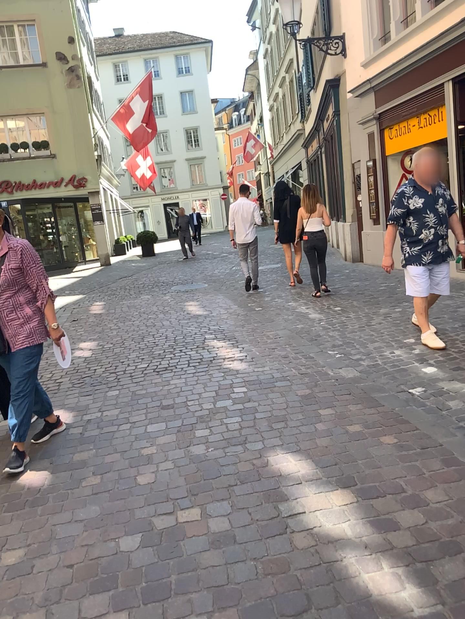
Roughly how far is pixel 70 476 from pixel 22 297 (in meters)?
1.04

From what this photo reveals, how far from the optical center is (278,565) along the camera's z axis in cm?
190

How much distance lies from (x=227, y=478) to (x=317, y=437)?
64cm

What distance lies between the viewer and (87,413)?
3680mm

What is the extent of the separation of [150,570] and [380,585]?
834 mm

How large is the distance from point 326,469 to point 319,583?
0.80 m

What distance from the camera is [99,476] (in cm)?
273

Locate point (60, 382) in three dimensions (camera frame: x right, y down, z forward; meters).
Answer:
(-1.54, 0.66, 4.61)

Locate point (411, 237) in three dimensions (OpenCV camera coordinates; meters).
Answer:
(1.49, -0.59, 4.33)

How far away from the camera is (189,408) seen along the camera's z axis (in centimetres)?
355

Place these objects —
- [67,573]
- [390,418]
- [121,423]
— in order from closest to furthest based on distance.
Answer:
[67,573] < [390,418] < [121,423]

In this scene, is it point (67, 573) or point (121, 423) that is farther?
point (121, 423)

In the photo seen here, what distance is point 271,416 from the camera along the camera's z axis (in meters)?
3.30

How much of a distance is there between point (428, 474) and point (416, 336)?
2614 millimetres

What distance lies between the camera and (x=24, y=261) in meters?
2.99

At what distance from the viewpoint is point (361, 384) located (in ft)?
12.3

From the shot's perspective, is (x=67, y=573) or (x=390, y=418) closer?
(x=67, y=573)

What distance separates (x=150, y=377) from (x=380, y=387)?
73.5 inches

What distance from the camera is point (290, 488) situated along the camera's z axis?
2418mm

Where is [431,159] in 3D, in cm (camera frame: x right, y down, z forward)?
(164, -123, 429)

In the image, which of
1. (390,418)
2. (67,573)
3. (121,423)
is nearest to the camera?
(67,573)

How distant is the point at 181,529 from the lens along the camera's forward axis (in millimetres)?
2184
